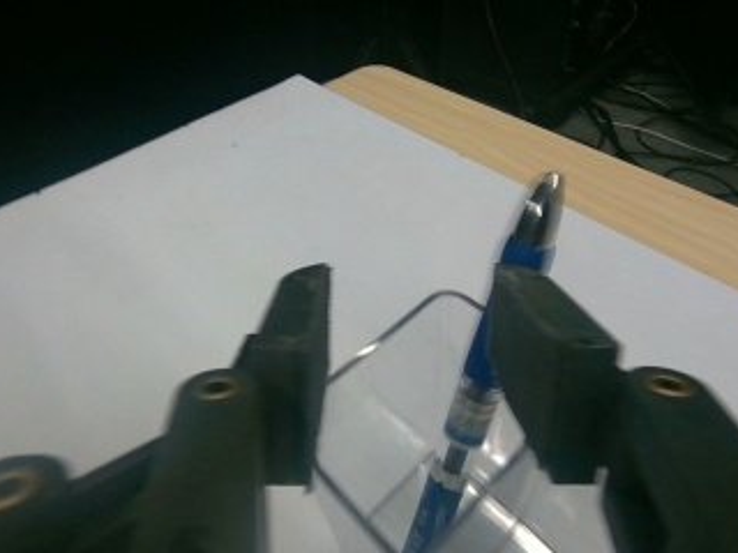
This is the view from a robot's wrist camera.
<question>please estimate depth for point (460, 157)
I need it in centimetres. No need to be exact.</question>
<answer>Roughly 36 cm.</answer>
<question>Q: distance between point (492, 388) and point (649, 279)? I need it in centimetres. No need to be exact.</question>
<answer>It comes to 20 cm.</answer>
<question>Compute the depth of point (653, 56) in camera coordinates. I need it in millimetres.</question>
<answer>Looks like 1649 mm.</answer>
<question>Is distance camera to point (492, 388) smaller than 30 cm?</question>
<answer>yes</answer>
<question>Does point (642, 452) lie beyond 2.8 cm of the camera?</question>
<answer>yes</answer>
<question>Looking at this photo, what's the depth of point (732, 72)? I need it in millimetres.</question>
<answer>The camera is 1205 mm from point (732, 72).</answer>
